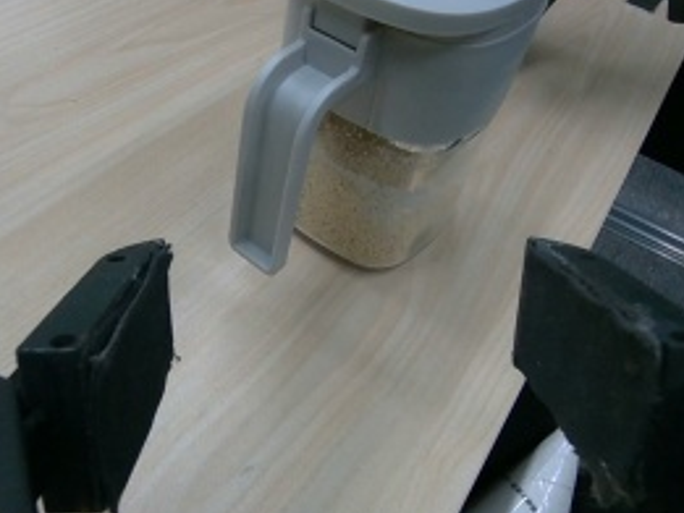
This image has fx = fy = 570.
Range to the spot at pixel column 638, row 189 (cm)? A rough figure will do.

131 cm

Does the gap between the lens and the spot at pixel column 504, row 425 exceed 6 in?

Yes

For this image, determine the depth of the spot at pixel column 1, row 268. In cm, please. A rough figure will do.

20 cm

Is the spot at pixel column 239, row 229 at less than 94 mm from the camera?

No

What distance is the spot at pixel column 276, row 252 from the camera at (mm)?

187 mm

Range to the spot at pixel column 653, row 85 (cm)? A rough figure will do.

38 cm

